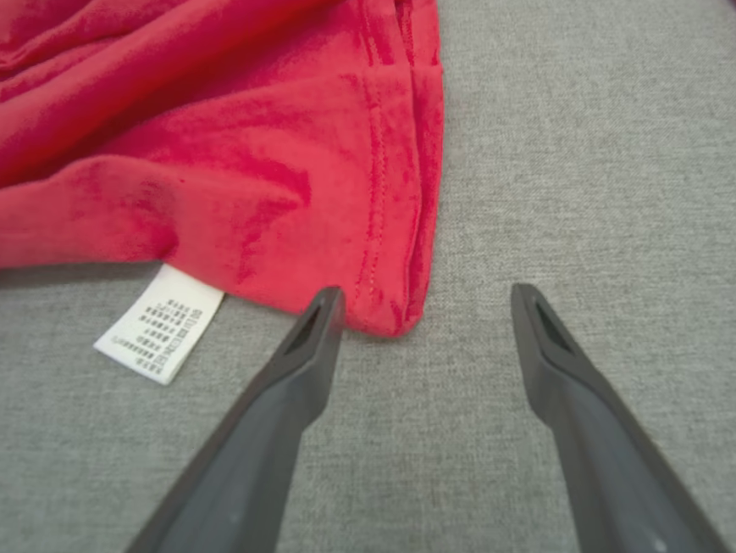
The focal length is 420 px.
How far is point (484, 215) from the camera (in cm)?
13.4
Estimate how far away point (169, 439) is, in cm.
10.9
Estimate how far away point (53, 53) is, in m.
0.171
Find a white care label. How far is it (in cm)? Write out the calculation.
Location: (159, 322)
Edges: (129, 368), (190, 275)
Span in the image = √((190 - 129)² + (368 - 275)²) = 111 px
True span ≈ 3.1 cm
Distance from the camera = focal length · true span / span in the image = 420 · 3.1 / 111 = 11.7 cm
